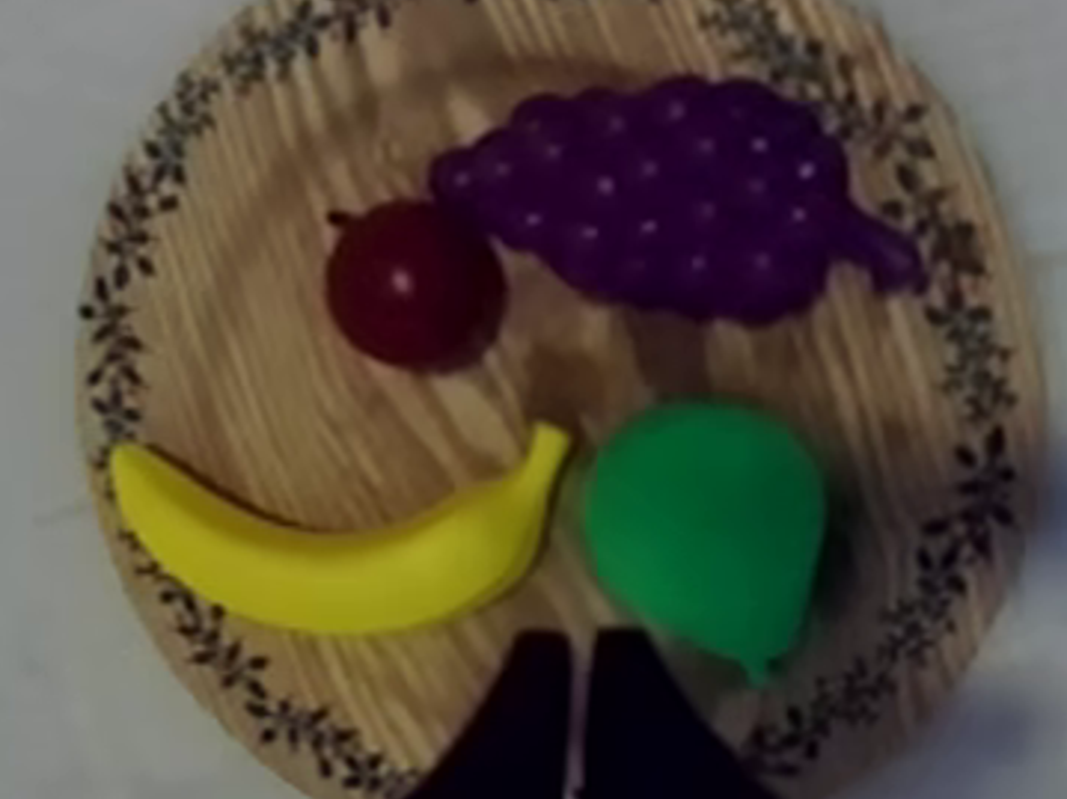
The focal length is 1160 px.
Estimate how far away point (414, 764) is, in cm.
40.0
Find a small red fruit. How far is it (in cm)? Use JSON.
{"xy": [414, 268], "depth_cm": 33.3}
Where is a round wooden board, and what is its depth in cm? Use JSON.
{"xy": [462, 13], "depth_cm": 35.3}
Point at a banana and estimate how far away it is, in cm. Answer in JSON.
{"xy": [387, 580], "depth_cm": 36.1}
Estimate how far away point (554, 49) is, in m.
0.35
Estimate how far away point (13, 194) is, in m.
0.40
